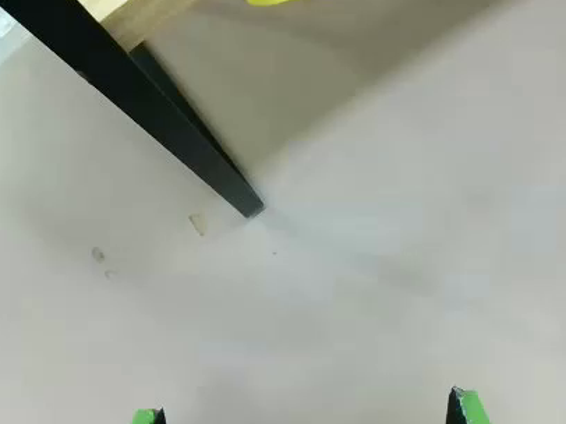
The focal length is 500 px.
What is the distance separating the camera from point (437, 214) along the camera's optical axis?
24.0 cm

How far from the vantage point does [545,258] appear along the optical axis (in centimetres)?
22.6

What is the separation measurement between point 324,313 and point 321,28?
160 mm

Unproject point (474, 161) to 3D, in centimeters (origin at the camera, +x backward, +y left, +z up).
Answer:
(-24.4, -9.7, 2.8)

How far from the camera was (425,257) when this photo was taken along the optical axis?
236mm

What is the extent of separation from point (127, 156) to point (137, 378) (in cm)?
12.3

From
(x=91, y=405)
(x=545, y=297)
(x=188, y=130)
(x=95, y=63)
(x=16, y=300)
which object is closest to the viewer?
(x=95, y=63)

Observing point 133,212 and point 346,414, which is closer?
point 346,414

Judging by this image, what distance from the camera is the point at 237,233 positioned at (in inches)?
10.00

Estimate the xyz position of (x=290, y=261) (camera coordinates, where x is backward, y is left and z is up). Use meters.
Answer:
(-0.246, -0.004, -0.024)

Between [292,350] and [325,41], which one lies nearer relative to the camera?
[292,350]

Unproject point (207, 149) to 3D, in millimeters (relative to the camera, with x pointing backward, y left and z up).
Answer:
(-179, 27, 23)

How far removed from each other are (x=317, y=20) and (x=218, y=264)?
151 millimetres

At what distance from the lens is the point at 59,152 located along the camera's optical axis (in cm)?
28.4

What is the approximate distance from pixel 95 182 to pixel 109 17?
0.186 metres

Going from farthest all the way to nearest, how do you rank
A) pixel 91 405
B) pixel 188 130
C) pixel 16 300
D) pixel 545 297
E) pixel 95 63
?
pixel 16 300 → pixel 91 405 → pixel 545 297 → pixel 188 130 → pixel 95 63

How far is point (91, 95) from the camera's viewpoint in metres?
0.291

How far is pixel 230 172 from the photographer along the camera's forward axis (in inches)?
8.02

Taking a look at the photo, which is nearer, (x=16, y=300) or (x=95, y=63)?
(x=95, y=63)

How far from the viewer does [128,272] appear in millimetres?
259

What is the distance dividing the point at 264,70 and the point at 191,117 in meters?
0.049

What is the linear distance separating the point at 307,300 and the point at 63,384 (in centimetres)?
14.4

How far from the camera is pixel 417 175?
247mm
